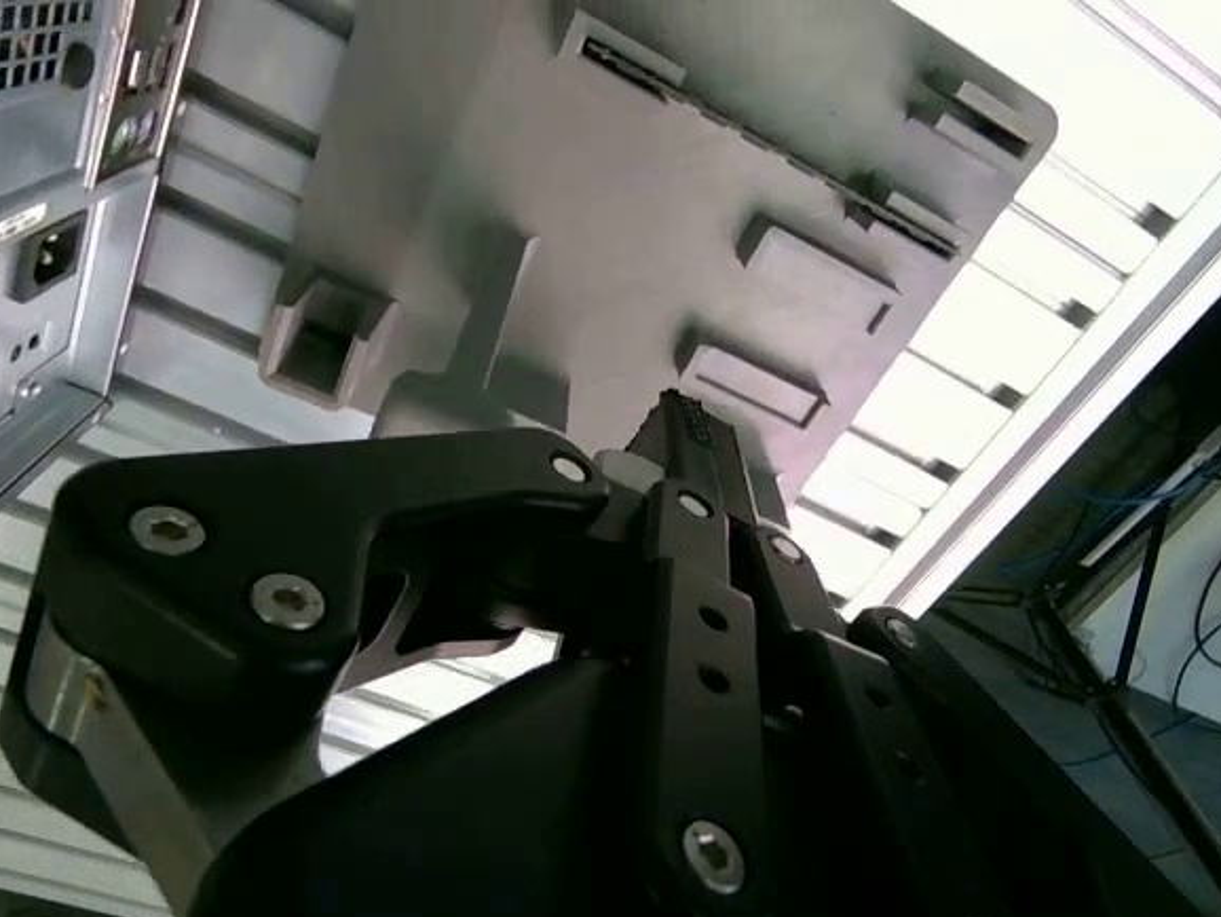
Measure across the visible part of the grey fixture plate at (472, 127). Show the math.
Actual size ≈ 22.4 cm
Edges: (322, 146), (958, 269)
Size in pixels = √((958 - 322)² + (269 - 146)²) = 648 px
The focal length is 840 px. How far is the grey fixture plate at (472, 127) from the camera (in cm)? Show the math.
Depth = focal length × actual size / size in pixels = 840 × 22.4 / 648 = 29.0 cm
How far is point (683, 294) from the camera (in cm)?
30.2
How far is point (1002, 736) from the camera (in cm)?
10.8
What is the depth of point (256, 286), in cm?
30.3
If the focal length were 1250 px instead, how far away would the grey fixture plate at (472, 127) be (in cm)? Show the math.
Depth = focal length × actual size / size in pixels = 1250 × 22.4 / 648 = 43.2 cm
